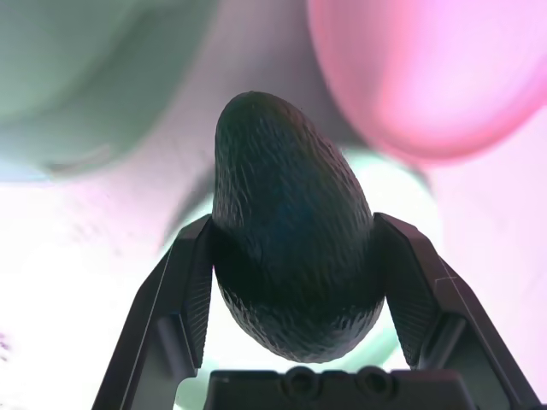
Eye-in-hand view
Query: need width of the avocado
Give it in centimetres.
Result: 5.0
